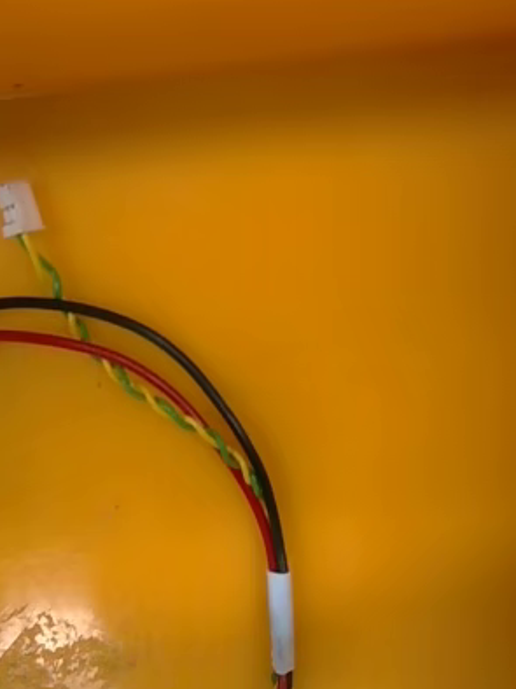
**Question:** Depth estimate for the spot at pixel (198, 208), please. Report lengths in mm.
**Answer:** Roughly 115 millimeters.

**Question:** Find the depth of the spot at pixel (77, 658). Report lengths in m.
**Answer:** I'd estimate 0.140 meters.

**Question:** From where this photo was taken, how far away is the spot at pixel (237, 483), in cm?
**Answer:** Maybe 12.7 centimeters.

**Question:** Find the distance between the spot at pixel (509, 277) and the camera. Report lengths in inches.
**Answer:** 4.5 inches from the camera.

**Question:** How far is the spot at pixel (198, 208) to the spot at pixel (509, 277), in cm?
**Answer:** Estimated: 5.3 centimeters.

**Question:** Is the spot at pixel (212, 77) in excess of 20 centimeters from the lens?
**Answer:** No.

